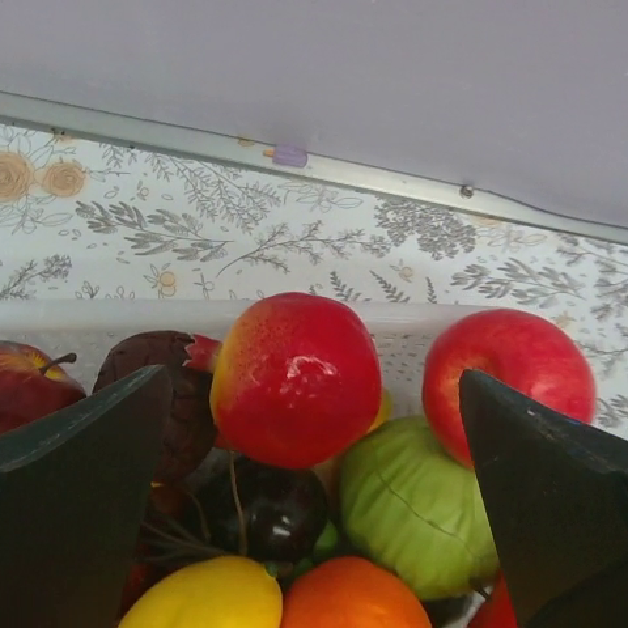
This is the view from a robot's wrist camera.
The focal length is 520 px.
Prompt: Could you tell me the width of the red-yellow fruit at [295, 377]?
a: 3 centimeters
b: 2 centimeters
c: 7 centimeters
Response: c

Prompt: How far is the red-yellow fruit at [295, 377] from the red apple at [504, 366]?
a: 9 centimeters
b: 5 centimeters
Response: a

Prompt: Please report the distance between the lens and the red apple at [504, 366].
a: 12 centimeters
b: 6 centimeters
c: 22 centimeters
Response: c

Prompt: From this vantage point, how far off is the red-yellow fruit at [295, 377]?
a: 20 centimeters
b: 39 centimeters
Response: a

